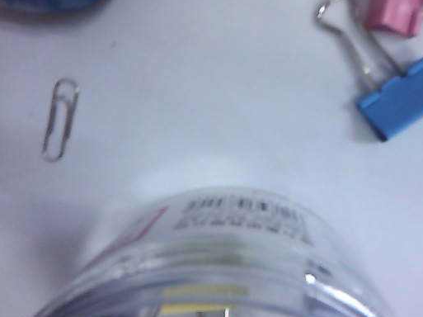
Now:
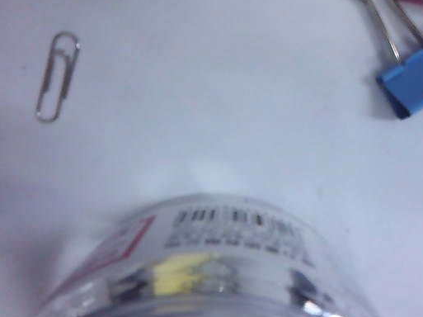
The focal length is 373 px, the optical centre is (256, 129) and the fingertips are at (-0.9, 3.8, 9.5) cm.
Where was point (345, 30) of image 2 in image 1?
[323, 61]
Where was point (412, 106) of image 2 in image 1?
[390, 130]
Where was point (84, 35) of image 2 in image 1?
[82, 79]
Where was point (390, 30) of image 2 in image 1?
[365, 60]
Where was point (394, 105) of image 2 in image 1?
[374, 129]
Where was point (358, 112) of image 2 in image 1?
[341, 136]
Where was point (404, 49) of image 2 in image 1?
[380, 76]
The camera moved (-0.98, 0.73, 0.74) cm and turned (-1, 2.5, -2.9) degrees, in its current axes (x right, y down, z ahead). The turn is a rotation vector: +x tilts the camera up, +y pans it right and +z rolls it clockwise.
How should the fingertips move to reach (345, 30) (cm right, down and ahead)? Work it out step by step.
In image 1: (323, 61)
Lens distortion: small
With the camera's turn undone = (323, 61) rotated by (1, -2.5, 2.9) degrees = (310, 58)
Disparity in x = 310 - 345 = -35 px
Pixels from centre = 310 - 256 = 54 px
Depth = (focal length × move right - pixels from centre × move ahead) / disparity = (373 × (-0.98) - 54 × 0.74) / (-35) = (-365.54 - 39.96) / (-35) = -405.5 / (-35) = 11.6 cm
Right of the camera = (x - centre x) × depth / focal length = (345 - 256) × 11.6 / 373 = 2.8 cm
Down from the camera = (y - centre y) × depth / focal length = (30 - 129) × 11.6 / 373 = -3.1 cm
From the fingertips = (right, down, depth) - fingertips = (2.8, -3.1, 11.6) - (-0.9, 3.8, 9.5) = (3.7, -6.9, 2.1) cm
Between the fingers? no
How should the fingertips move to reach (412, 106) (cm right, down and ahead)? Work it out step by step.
In image 1: (390, 130)
Lens distortion: small
With the camera's turn undone = (390, 130) rotated by (1, -2.5, 2.9) degrees = (372, 130)
Disparity in x = 372 - 412 = -40 px
Pixels from centre = 372 - 256 = 116 px
Depth = (focal length × move right - pixels from centre × move ahead) / disparity = (373 × (-0.98) - 116 × 0.74) / (-40) = (-365.54 - 85.84) / (-40) = -451.38 / (-40) = 11.3 cm
Right of the camera = (x - centre x) × depth / focal length = (412 - 256) × 11.3 / 373 = 4.7 cm
Down from the camera = (y - centre y) × depth / focal length = (106 - 129) × 11.3 / 373 = -0.7 cm
From the fingertips = (right, down, depth) - fingertips = (4.7, -0.7, 11.3) - (-0.9, 3.8, 9.5) = (5.6, -4.5, 1.8) cm
Between the fingers? no
